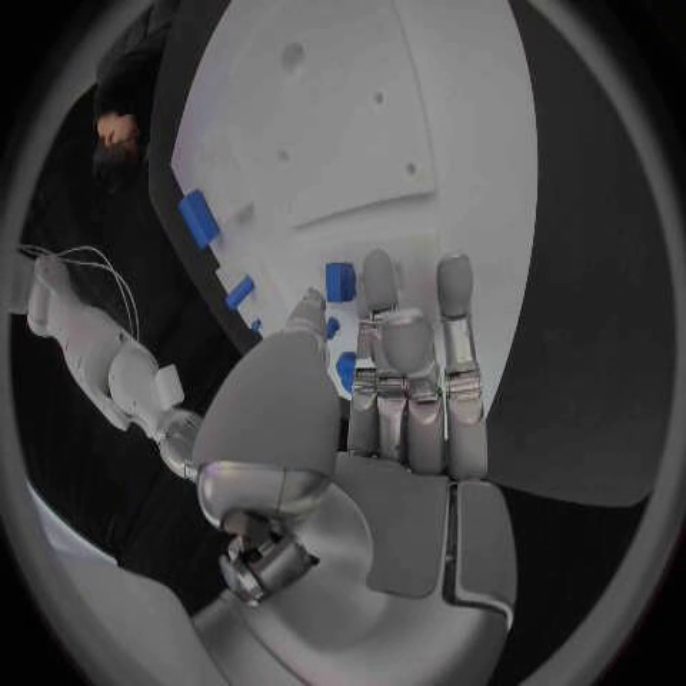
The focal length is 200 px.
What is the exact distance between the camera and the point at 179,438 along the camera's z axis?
0.652 ft

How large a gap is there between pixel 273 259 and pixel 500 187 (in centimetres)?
19.2

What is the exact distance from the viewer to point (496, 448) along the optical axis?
0.175 metres

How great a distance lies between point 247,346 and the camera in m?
0.496

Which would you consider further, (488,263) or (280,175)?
(280,175)

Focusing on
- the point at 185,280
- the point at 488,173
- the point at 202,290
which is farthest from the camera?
the point at 185,280

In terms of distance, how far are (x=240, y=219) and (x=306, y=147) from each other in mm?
123

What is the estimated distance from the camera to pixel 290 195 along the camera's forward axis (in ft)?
0.399

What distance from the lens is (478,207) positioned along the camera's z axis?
7.2 cm

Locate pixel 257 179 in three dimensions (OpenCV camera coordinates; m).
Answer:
(-0.071, -0.108, 0.131)

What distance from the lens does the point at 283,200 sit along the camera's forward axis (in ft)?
0.421

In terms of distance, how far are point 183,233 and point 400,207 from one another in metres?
0.466

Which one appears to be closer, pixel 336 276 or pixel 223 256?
pixel 336 276

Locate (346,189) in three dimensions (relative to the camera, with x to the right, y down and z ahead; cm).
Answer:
(0.1, -7.0, 9.9)

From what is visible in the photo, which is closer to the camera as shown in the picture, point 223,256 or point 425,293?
point 425,293

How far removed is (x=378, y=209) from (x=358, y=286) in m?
0.049

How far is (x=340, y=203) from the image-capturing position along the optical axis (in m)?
0.107

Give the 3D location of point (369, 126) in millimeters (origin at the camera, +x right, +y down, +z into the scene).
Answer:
(12, -83, 71)

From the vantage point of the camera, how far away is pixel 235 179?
0.134m

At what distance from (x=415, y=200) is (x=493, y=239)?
44 mm

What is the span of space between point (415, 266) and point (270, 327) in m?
0.229

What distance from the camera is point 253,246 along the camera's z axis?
7.65 inches

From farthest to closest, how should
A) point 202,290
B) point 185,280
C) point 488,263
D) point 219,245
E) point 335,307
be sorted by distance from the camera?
1. point 185,280
2. point 202,290
3. point 219,245
4. point 335,307
5. point 488,263
